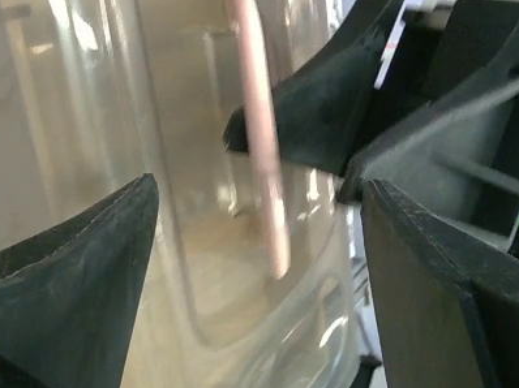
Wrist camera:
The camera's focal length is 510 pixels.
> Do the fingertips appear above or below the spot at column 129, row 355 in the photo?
above
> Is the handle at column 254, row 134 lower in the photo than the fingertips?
no
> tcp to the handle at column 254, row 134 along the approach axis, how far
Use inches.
around 1.6 inches
